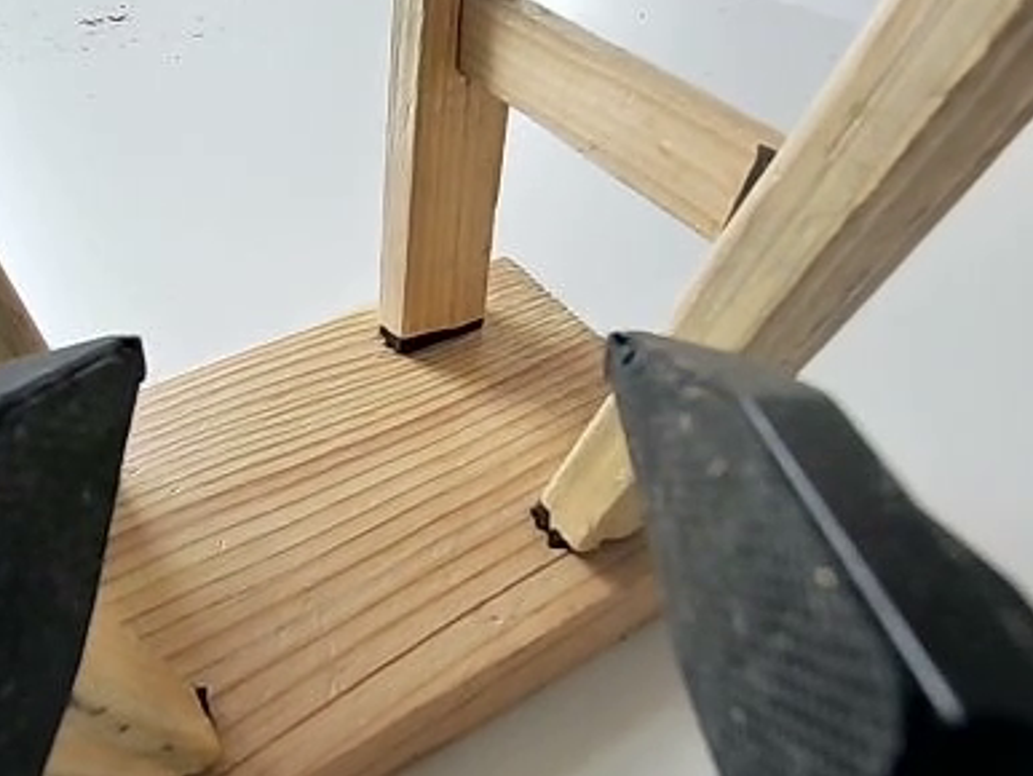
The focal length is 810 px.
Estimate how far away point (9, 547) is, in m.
0.070
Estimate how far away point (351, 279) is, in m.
0.338
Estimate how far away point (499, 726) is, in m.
0.204
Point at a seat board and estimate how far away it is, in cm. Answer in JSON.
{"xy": [341, 557], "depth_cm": 21.2}
